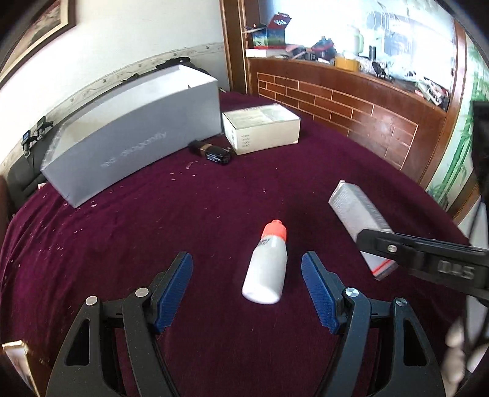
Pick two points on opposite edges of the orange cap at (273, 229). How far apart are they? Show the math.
Actual size ~ 1.8 cm
Opposite edges: (264, 228), (286, 231)
Size in pixels = sqrt((286 - 264)**2 + (231 - 228)**2) = 22 px
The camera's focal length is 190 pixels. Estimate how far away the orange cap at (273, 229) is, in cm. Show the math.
Distance = focal length * actual size / size in pixels = 190 * 1.8 / 22 = 15.5 cm
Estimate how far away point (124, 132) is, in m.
0.195
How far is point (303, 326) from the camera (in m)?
0.113
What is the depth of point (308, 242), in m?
0.162
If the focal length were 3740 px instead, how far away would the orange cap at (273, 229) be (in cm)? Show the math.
Distance = focal length * actual size / size in pixels = 3740 * 1.8 / 22 = 306.0 cm
